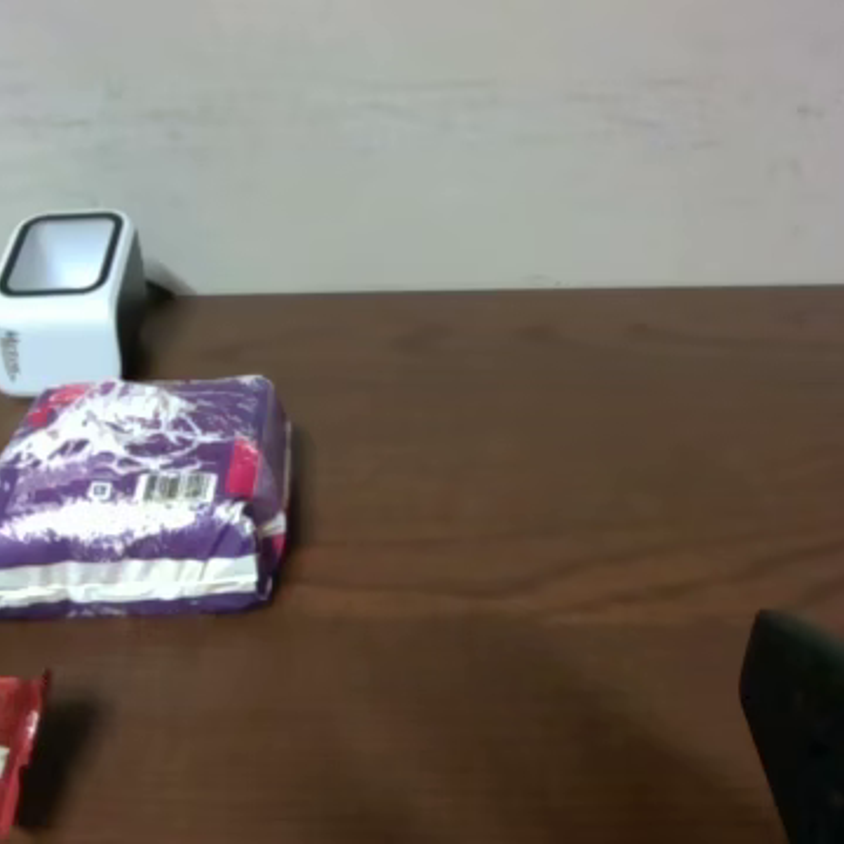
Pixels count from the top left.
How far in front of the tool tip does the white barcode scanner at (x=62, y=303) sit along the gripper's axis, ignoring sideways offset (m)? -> Approx. 0.384 m
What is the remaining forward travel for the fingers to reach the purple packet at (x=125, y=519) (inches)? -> Approx. 7.3 in
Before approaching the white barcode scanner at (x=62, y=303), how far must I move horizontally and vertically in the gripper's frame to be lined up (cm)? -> 17.5 cm to the left / 5.9 cm down
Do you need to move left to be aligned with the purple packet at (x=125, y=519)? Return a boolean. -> True
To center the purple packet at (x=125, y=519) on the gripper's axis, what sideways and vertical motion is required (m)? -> 0.086 m to the left / 0.090 m down
